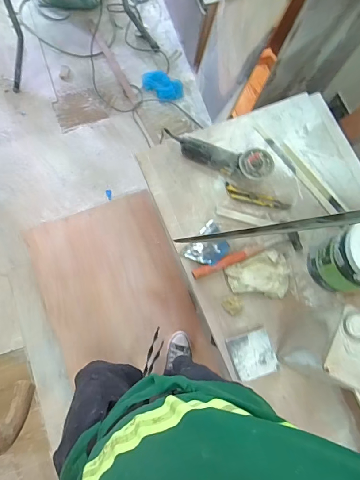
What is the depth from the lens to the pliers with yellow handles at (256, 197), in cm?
99.7
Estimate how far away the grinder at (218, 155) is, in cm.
98.5
